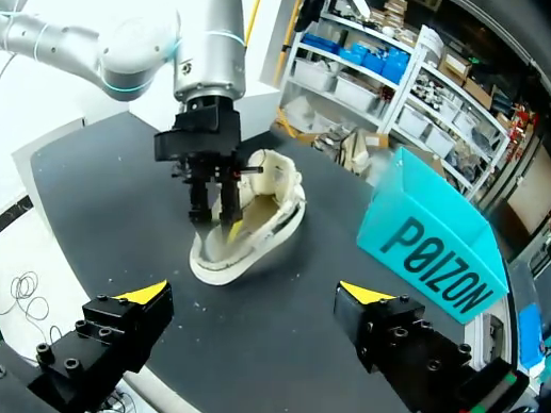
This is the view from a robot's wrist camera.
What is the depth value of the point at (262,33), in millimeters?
1679 millimetres

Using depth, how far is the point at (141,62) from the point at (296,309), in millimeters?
394 millimetres

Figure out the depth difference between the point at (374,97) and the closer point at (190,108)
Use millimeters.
1581 millimetres

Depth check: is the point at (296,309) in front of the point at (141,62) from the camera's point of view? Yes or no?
no

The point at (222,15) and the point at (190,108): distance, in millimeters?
139 millimetres

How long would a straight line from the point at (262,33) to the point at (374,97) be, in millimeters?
1225 millimetres

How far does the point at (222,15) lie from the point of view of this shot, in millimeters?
208 millimetres

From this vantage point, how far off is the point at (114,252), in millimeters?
274 millimetres

